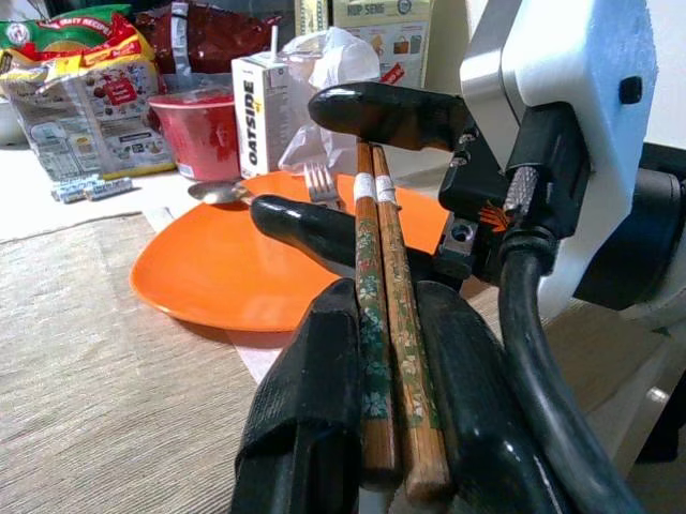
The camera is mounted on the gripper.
Operator: Compute the depth of the chopsticks at (382,321) in camera coordinates.
Robot: 7.8 cm
Operator: Compute the depth of the orange plate at (226,278) in camera coordinates.
Robot: 28.9 cm
Operator: Compute the depth of the surface at (86,201) in camera coordinates.
Robot: 44.3 cm
